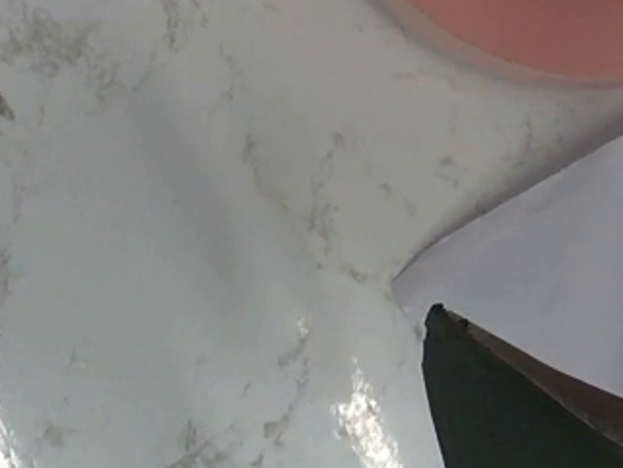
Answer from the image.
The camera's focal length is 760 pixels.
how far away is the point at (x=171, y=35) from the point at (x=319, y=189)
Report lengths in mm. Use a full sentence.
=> The real-world distance between the point at (x=319, y=189) and the point at (x=171, y=35) is approximately 77 mm.
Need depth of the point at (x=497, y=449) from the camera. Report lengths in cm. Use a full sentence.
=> From where the picture was taken, the point at (x=497, y=449) is about 11.5 cm away.
